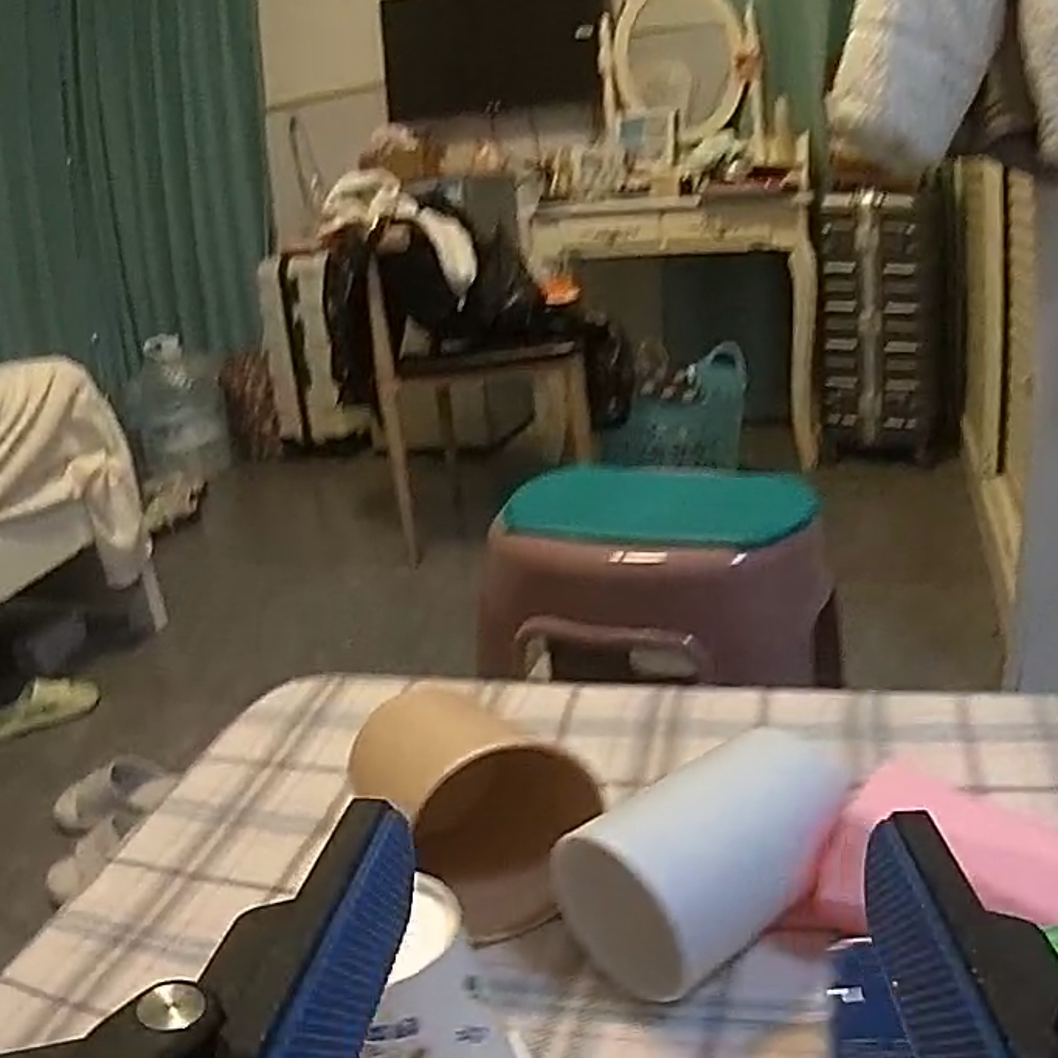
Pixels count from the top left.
If a robot asked for the item further right, in the camera's view, chose wrongly, which did it take, the pink block at x=1026, y=866 or the plain white cup at x=663, y=888?
Answer:
the plain white cup
For a narrow frame that holds only half the photo, left or right, which half should go in so the pink block at x=1026, y=866 is included?
Answer:
right
Would `dist(the plain white cup at x=663, y=888) < dist(the stool at x=604, y=559)` evaluate to true, with dist measured from the camera?
Answer:
yes
